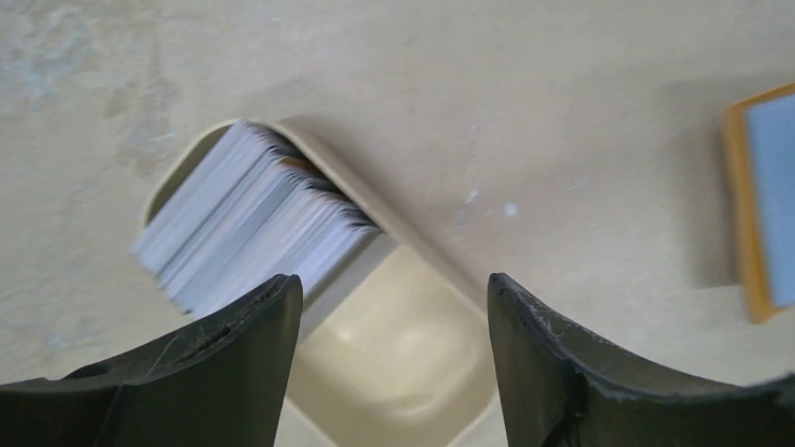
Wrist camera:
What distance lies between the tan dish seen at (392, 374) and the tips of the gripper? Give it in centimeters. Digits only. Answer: 13
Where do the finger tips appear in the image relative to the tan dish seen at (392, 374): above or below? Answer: above
